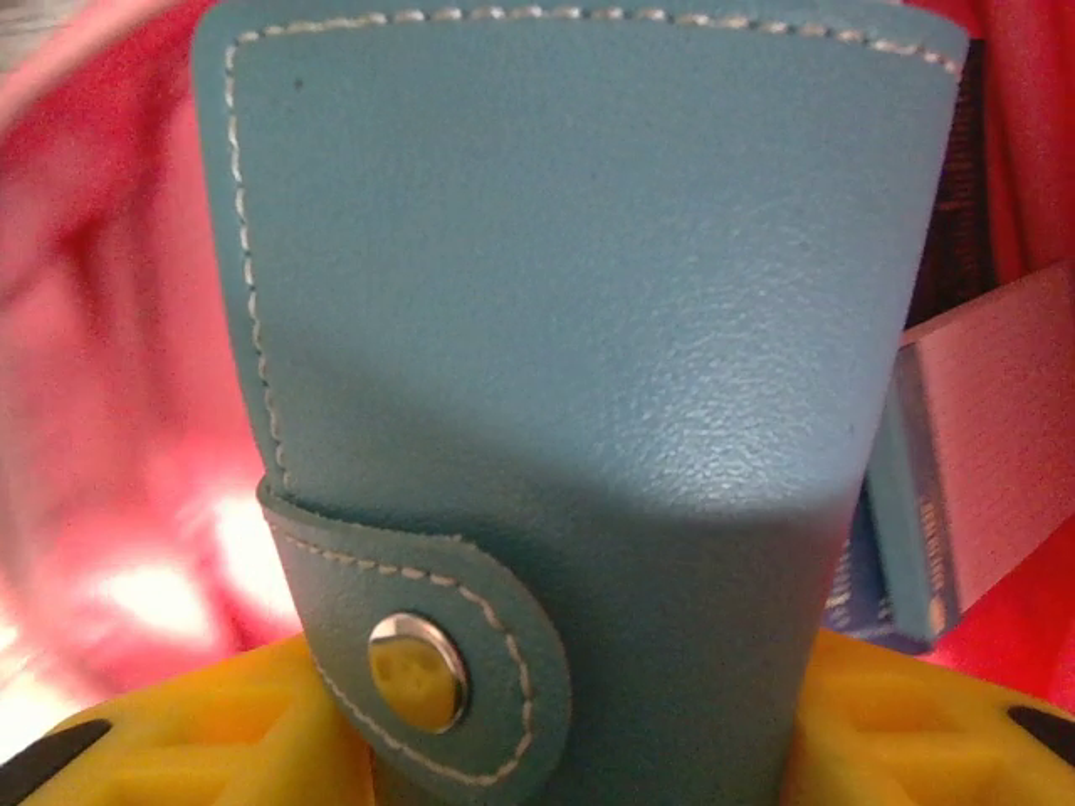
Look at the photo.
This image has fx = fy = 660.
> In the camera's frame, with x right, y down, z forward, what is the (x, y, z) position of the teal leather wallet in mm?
(2, -5, 50)
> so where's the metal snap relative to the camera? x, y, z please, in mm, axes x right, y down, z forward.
(-11, 23, 56)
